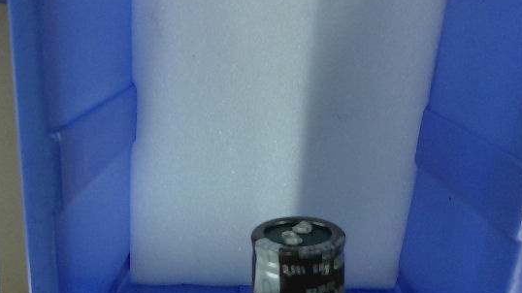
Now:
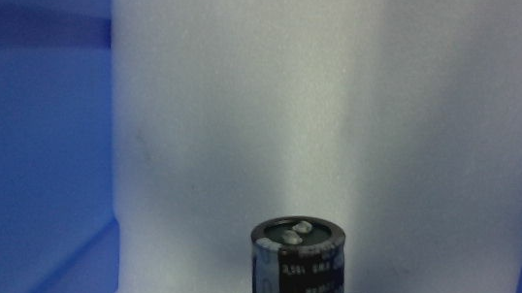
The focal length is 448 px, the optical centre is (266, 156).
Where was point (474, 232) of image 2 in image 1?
[394, 86]
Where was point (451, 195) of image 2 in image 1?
[378, 59]
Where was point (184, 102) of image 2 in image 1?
out of view
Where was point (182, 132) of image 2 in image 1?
[186, 14]
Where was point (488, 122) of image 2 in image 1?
[402, 5]
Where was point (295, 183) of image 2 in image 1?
[270, 53]
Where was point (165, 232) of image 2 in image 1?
[173, 93]
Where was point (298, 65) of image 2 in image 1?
out of view
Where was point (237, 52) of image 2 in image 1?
out of view
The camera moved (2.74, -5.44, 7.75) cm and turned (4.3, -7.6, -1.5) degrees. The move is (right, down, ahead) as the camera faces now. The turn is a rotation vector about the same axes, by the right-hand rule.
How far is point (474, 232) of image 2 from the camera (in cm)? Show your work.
In image 1: (394, 86)
Lens distortion: small
Corrected for the turn = (394, 86) rotated by (-4.3, 7.6, 1.5) degrees = (461, 122)
Disparity in y = 122 - 232 = -110 px
Pixels from centre = 122 - 156 = -34 px
Depth = (focal length * move down - pixels from centre * move ahead) / disparity = (448 * (-5.44) - (-34) * 7.75) / (-110) = (-2437.12 - (-263.5)) / (-110) = -2173.62 / (-110) = 19.8 cm
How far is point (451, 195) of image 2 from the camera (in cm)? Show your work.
In image 1: (378, 59)
Lens distortion: small
Corrected for the turn = (378, 59) rotated by (-4.3, 7.6, 1.5) degrees = (444, 94)
Disparity in y = 94 - 195 = -101 px
Pixels from centre = 94 - 156 = -62 px
Depth = (focal length * move down - pixels from centre * move ahead) / disparity = (448 * (-5.44) - (-62) * 7.75) / (-101) = (-2437.12 - (-480.5)) / (-101) = -1956.62 / (-101) = 19.4 cm
